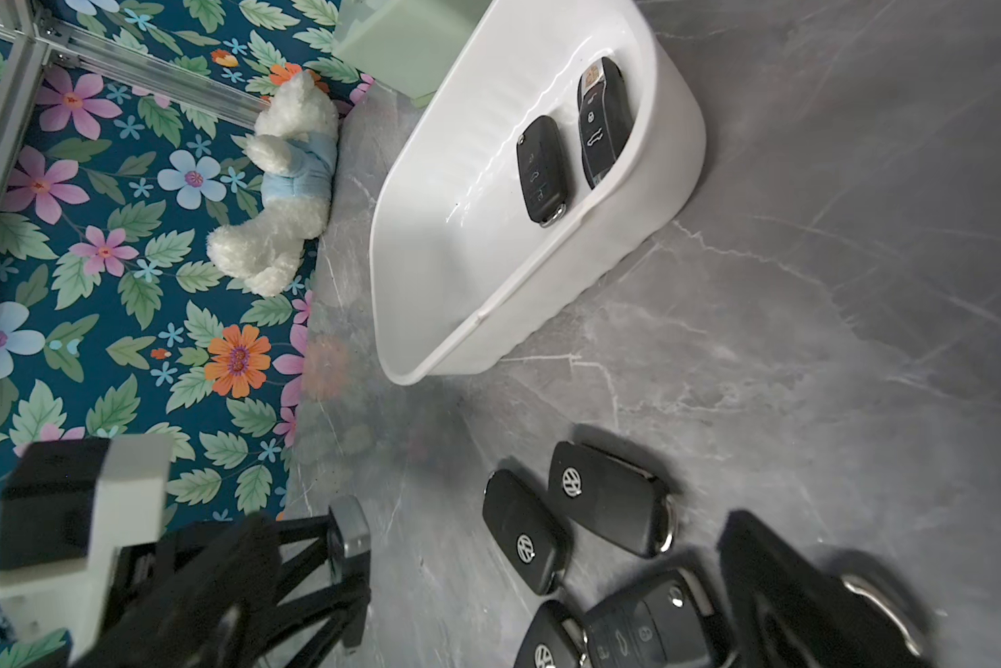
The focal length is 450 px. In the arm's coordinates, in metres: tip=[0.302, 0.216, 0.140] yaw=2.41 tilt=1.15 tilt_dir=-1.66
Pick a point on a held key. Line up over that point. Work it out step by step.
Held key: at (349, 538)
Where the gripper would land: (773, 504)
Offset right in the picture ≈ -0.152 m
Offset up in the picture ≈ -0.021 m
Picture right, in the arm's axes = (cos(yaw), sin(yaw)) = (cos(2.41), sin(2.41)) = (-0.744, 0.668)
Picture up, in the arm's axes = (-sin(yaw), cos(yaw)) = (-0.668, -0.744)
Move = offset right * picture right + offset up * picture up = -0.152 * (-0.744, 0.668) + (-0.021) * (-0.668, -0.744) = (0.127, -0.086) m
New position = tip + move = (0.302, 0.216) + (0.127, -0.086) = (0.429, 0.130) m
Length of the move = sqrt(0.127^2 + (-0.086)^2) = 0.153 m
Already lined up (within 0.02 m)? 0.153 >= 0.02, so no
